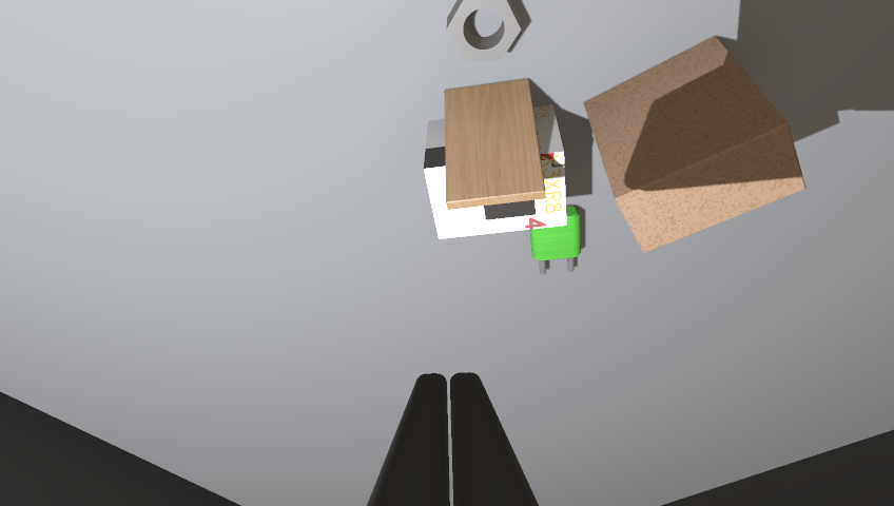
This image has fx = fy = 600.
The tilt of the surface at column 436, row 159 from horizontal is 90°.
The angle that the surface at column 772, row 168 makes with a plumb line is 90°.
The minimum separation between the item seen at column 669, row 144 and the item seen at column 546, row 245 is 4.1 centimetres.
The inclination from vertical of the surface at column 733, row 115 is 0°.
